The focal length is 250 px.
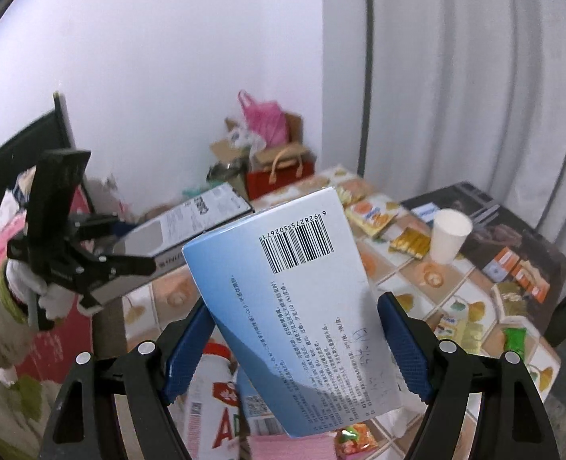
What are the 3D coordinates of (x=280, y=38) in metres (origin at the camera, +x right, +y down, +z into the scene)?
(-0.035, -1.087, 1.092)

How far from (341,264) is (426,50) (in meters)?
1.13

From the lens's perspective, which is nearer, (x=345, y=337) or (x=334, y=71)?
(x=345, y=337)

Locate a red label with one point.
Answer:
(225, 394)

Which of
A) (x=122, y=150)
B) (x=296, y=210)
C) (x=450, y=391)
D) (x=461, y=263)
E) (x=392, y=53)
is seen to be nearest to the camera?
(x=450, y=391)

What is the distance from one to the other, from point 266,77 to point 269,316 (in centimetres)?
161.9

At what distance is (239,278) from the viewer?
0.301 feet

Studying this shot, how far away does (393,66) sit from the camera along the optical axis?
0.89 metres

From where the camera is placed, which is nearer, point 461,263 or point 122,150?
point 461,263

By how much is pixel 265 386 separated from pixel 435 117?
1124mm

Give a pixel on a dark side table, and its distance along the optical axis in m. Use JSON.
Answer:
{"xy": [505, 236], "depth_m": 0.477}

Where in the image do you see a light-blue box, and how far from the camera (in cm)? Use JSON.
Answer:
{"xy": [305, 296], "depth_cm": 9.2}

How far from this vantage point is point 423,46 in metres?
0.69

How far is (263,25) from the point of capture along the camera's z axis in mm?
1148

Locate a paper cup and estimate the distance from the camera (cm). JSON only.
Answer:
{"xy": [449, 236], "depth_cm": 33.3}

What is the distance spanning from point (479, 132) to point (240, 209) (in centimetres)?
98.6

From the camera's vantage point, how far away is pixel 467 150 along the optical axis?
75.7 centimetres

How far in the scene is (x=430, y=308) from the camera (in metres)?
0.31

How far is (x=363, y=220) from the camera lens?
0.47m

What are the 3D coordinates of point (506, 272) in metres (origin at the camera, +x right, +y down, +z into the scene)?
(0.506, 0.095, 0.380)

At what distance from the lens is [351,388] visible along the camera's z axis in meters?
0.10
